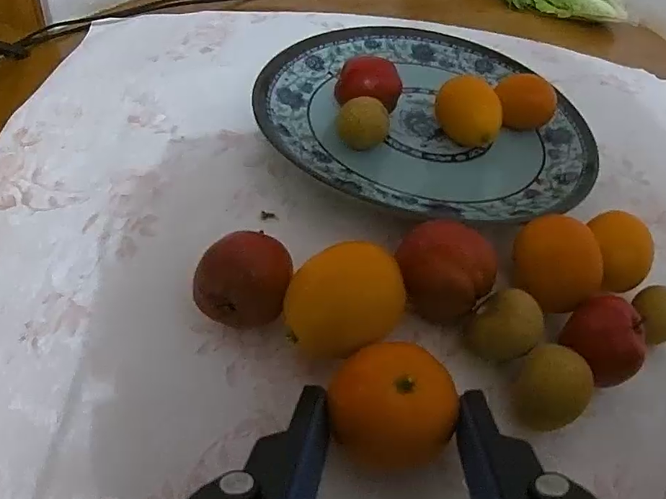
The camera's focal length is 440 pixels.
Which one is more in the foreground, the red apple at (605, 329) or the blue-patterned plate at (525, 176)?
the red apple
Tell me the distance from the viewpoint to the small yellow fruit at (361, 121).
17.7 centimeters
Distance between the blue-patterned plate at (525, 176) and the small yellow fruit at (361, 121) please
8.1 centimeters
I need the width of the small yellow fruit at (361, 121).
2.3 centimeters
